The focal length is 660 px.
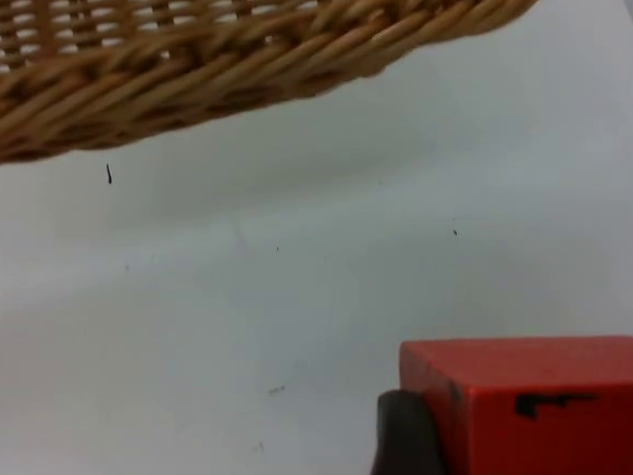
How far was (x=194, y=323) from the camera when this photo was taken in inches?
17.36

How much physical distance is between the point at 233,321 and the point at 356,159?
15.3cm

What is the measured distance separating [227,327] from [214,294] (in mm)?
25

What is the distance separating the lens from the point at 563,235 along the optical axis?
510mm

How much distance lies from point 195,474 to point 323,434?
0.280 feet

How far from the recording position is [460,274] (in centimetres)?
48.6

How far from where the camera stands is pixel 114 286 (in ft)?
1.441

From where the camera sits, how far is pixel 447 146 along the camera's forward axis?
515 mm

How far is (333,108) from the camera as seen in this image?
507 mm

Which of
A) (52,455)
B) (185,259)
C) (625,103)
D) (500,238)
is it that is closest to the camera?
(52,455)

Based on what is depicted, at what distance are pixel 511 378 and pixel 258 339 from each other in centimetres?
36.4

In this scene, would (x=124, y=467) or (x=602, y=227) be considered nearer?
(x=124, y=467)

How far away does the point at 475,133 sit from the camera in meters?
0.523

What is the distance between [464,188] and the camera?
507mm

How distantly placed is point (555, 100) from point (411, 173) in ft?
0.468

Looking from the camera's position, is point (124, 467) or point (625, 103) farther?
point (625, 103)

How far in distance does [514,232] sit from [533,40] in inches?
6.71

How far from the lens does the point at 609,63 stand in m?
0.565

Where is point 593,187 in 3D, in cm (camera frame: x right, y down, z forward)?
(21.7, -3.9, 52.7)

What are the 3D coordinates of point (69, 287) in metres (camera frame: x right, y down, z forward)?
(-0.161, 0.033, 0.434)

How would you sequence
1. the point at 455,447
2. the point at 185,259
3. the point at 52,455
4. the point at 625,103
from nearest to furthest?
the point at 455,447
the point at 52,455
the point at 185,259
the point at 625,103

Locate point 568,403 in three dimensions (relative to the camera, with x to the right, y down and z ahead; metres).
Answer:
(0.033, 0.022, 0.087)

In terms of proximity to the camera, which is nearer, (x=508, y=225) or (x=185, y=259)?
(x=185, y=259)
